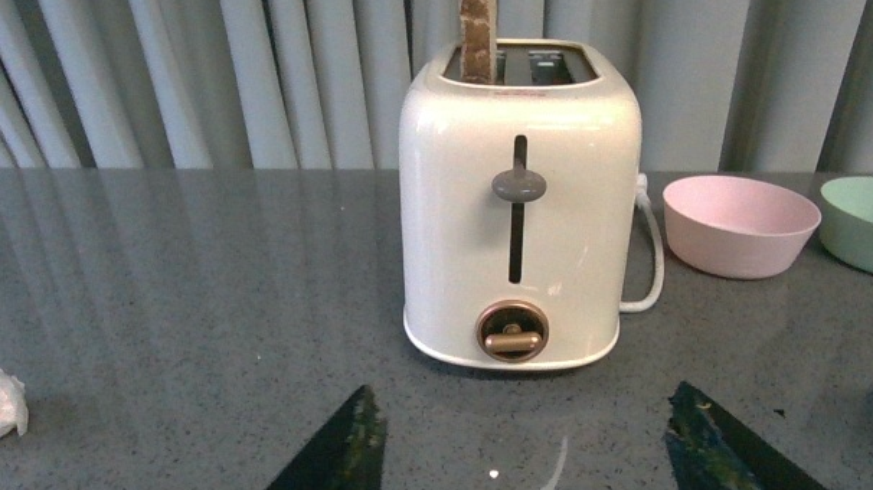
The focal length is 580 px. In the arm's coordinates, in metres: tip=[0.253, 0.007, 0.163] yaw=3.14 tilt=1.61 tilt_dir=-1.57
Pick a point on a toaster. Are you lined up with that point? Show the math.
Toaster: pixel (519, 205)
Going straight down, the gripper lands: below the image
Offset right in the image ≈ 0.020 m
Offset up in the image ≈ 0.176 m
Image right, in the arm's axes = (cos(yaw), sin(yaw)) = (cos(3.14), sin(3.14)) = (-1.000, 0.002)
Image up, in the arm's axes = (-sin(yaw), cos(yaw)) = (-0.002, -1.000)
Move = offset right × image right + offset up × image up = 0.020 × (-1.000, 0.002) + 0.176 × (-0.002, -1.000) = (-0.020, -0.176) m
New position = tip + move = (0.253, 0.007) + (-0.020, -0.176) = (0.233, -0.169) m
Distance to move = √((-0.020)² + (-0.176)²) = 0.177 m
Lined up (within 0.02 m)? 0.177 ≥ 0.02, so no
